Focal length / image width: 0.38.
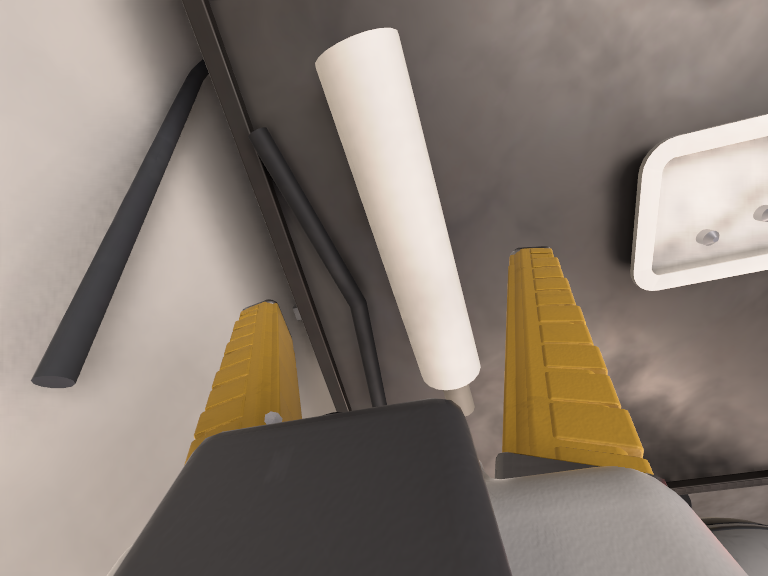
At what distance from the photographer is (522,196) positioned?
0.848 feet

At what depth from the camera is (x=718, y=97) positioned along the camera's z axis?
0.228m

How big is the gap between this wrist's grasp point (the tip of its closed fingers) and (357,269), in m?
0.124

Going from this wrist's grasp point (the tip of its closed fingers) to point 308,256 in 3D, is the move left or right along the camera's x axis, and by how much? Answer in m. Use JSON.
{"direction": "left", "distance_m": 0.074}

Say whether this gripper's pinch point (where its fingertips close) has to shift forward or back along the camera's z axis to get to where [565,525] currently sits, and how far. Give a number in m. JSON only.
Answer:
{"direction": "back", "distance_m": 0.131}

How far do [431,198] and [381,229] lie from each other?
0.041 m

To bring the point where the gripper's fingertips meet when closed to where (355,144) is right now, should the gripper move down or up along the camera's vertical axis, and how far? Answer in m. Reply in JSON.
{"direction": "up", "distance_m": 0.097}

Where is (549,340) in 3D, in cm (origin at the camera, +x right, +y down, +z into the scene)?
(4.5, 1.4, 8.5)

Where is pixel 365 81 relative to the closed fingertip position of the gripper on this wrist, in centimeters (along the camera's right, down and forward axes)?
(-1.6, -12.5, 1.1)

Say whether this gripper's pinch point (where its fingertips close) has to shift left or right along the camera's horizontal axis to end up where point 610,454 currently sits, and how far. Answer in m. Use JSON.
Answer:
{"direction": "right", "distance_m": 0.034}

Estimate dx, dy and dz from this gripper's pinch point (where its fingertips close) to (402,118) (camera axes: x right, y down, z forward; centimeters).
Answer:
(0.6, -11.0, 2.3)

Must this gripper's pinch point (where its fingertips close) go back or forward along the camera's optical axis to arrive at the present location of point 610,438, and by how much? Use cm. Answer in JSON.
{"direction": "back", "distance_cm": 11.2}

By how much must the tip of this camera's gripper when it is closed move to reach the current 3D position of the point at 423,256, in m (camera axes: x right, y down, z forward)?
(0.023, -0.028, 0.054)

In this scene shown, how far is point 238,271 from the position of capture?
39.0 cm

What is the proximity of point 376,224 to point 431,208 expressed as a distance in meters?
0.040

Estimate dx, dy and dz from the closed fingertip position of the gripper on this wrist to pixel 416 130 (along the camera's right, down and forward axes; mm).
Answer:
(16, -107, 31)

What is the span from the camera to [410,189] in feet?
0.675

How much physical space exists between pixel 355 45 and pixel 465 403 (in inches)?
11.43

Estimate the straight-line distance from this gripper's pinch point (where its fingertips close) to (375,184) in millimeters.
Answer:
84

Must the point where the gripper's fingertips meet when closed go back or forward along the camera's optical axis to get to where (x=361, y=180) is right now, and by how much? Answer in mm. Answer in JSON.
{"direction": "forward", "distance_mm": 43}
